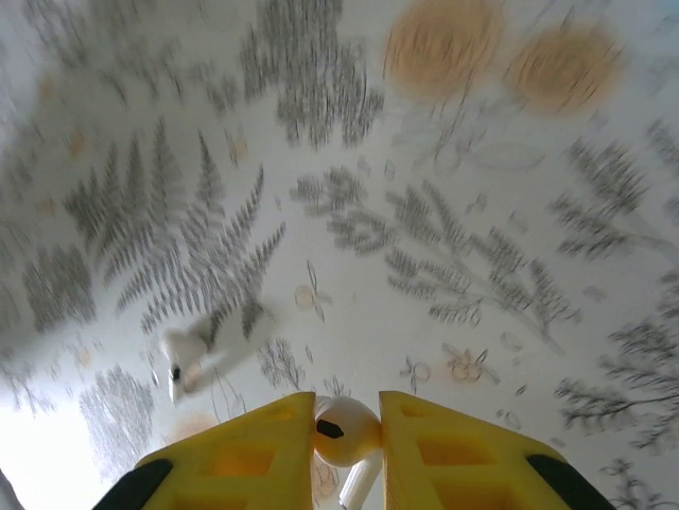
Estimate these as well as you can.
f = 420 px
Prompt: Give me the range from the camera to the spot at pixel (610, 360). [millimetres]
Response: 115 mm

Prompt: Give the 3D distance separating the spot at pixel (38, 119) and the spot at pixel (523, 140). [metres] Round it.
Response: 0.29 m

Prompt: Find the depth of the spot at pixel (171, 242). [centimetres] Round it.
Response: 20 cm

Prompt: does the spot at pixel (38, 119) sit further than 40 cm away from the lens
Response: No

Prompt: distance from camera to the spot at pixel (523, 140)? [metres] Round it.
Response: 0.13 m

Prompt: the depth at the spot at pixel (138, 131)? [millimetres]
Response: 216 mm

